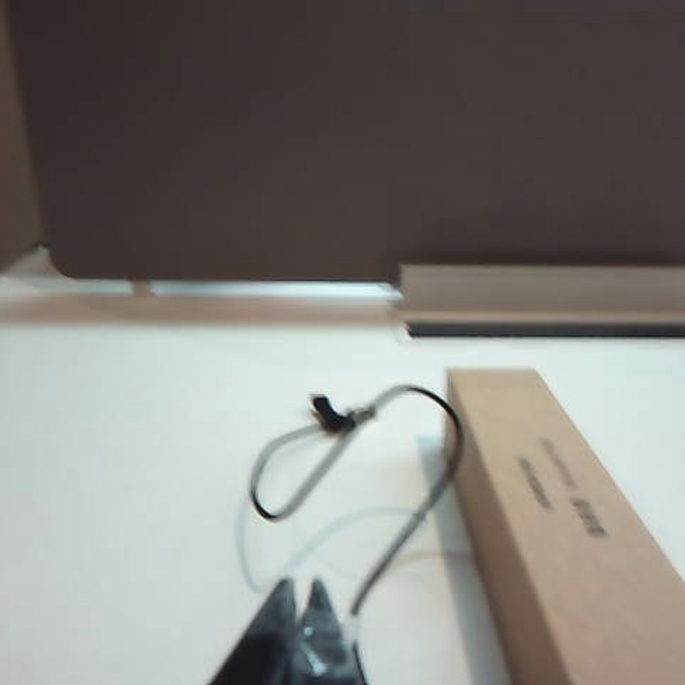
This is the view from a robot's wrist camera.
<question>Give the two-axis move, ignoring depth, that centers the gripper on the long tan cardboard box seen at 591,605. Give it in millimeters. Use a full sentence.</question>
<answer>Lining up the fingers on the long tan cardboard box seen at 591,605 means moving them 98 mm right and 137 mm down.</answer>
<question>Along the line the hand is pointing, how far ahead of the fingertips does the long tan cardboard box seen at 591,605 lie (millimeters)? Use a full sentence.</question>
<answer>The fingertips would draw level with the long tan cardboard box seen at 591,605 after a forward move of 112 mm.</answer>
